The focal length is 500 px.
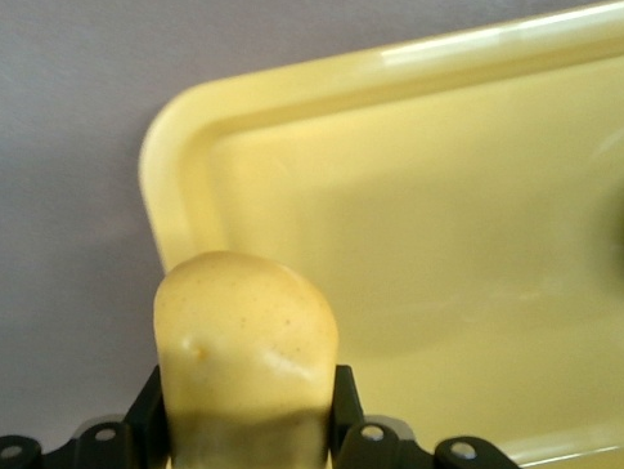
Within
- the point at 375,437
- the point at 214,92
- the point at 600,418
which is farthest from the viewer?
the point at 600,418

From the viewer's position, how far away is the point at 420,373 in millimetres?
265

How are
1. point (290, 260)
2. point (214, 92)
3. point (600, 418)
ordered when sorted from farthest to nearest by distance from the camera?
point (600, 418), point (290, 260), point (214, 92)

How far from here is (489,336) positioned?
0.865 ft

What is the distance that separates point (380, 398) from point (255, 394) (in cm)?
16.1

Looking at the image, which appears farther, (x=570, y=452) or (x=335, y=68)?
(x=570, y=452)

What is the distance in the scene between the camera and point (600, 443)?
0.288 metres

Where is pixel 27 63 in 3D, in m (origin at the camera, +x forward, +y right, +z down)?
(0.201, -0.120, -0.072)

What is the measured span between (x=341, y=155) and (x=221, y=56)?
0.068 metres

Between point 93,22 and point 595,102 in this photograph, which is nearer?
point 93,22

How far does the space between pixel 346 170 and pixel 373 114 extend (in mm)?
28

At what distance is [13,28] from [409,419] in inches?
10.44

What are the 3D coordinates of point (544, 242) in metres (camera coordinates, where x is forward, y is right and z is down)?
(0.251, 0.114, 0.004)

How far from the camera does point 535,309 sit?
0.262m

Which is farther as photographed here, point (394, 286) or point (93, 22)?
point (394, 286)

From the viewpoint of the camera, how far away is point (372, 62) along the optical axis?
0.194m

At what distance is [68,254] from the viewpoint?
0.750 ft

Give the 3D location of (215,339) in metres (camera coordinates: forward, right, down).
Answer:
(0.120, -0.023, 0.025)

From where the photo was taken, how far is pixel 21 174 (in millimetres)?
215

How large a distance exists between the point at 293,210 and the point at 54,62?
0.397 feet

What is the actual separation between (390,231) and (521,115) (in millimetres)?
79

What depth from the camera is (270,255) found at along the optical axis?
0.781 ft

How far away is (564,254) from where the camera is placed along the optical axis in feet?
0.834
